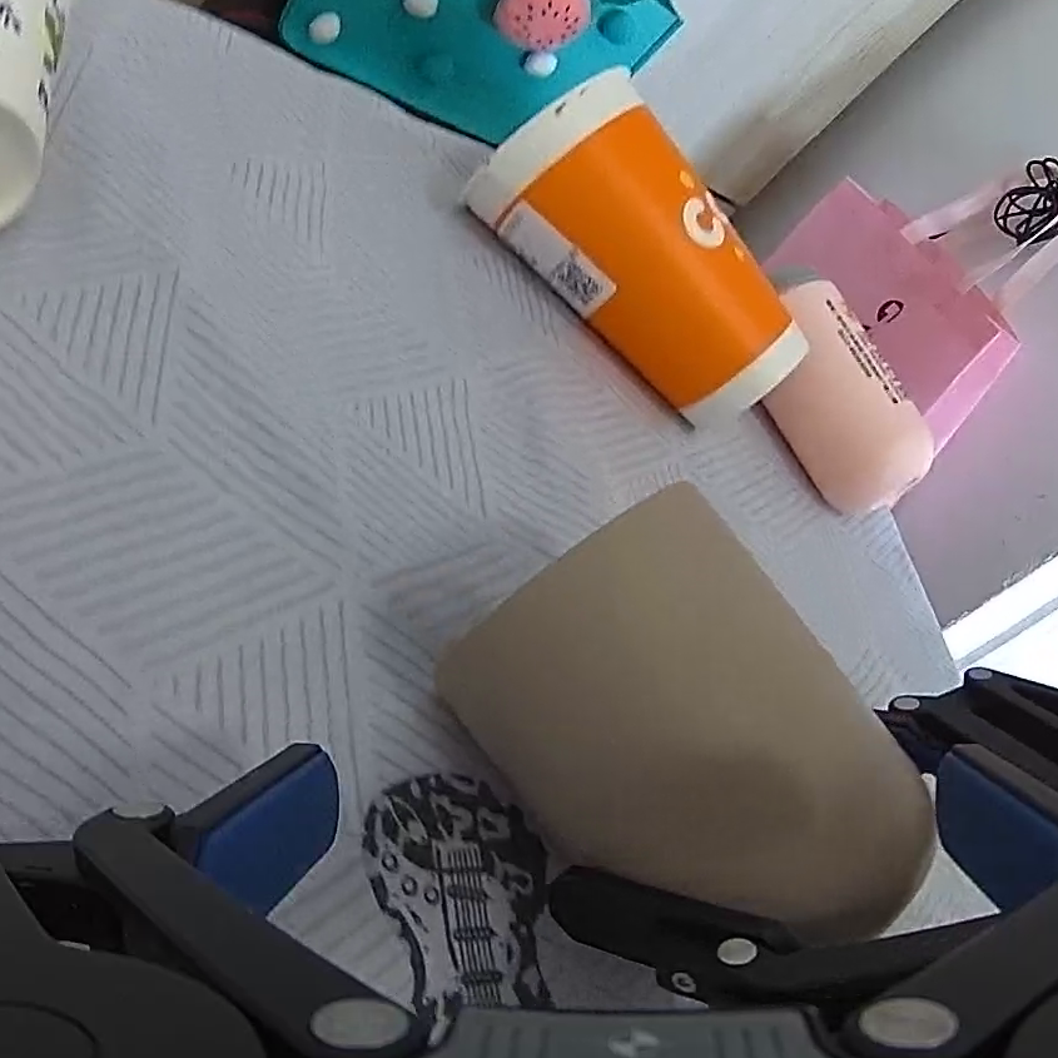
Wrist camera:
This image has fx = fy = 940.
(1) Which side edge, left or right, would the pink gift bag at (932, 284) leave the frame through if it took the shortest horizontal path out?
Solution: Right
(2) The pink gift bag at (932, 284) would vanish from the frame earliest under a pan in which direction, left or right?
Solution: Left
